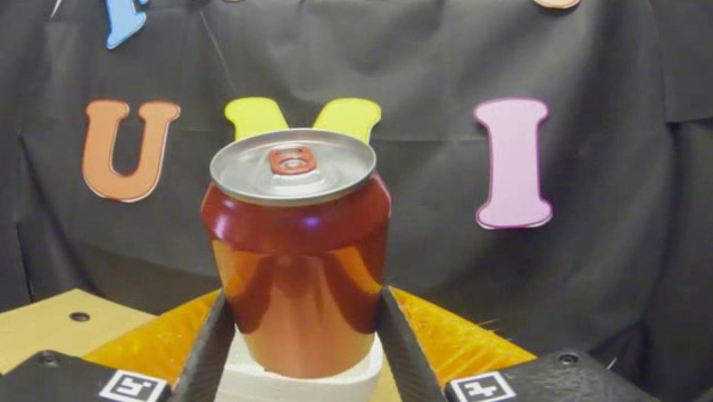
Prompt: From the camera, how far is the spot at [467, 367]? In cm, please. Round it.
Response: 9cm

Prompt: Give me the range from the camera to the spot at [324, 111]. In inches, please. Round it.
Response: 29in

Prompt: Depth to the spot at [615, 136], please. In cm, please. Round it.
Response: 66cm

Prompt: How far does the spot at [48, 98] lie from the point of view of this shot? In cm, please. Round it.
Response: 74cm

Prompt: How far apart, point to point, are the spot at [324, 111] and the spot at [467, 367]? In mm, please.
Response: 707mm

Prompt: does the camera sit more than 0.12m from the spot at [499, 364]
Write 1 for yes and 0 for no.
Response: 0

